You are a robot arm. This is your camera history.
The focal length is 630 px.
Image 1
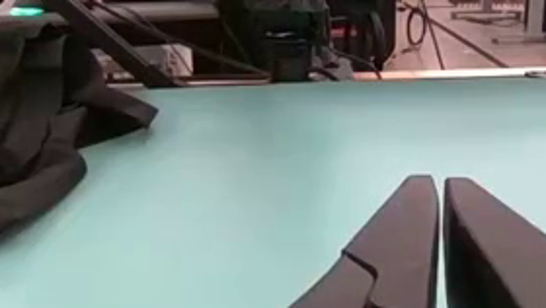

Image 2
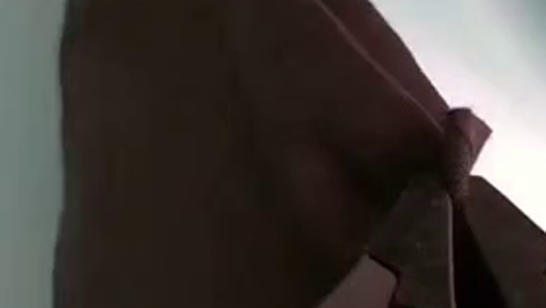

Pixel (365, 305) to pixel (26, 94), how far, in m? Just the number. 0.190
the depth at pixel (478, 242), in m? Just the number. 0.077
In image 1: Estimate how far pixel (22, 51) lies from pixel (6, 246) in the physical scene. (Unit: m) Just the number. 0.258
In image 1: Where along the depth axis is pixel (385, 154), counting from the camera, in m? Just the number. 0.569
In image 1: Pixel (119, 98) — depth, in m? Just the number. 0.661
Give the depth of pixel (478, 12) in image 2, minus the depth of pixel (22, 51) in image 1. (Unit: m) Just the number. -0.232
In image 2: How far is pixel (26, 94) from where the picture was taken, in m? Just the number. 0.227
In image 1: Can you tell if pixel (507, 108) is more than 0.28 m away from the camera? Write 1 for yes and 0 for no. 1
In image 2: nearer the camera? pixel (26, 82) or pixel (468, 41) pixel (26, 82)
